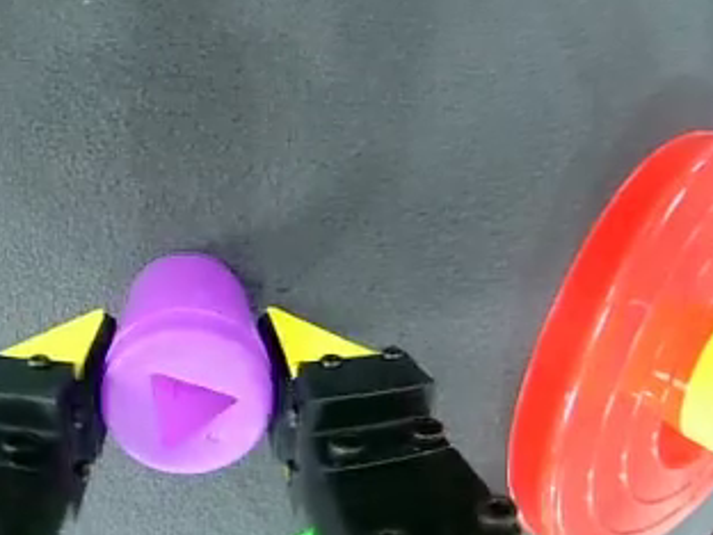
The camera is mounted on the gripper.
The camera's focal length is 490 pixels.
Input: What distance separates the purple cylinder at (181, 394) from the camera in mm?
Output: 72 mm
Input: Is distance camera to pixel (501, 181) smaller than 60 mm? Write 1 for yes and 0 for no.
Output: 0
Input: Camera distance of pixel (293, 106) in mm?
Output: 118 mm
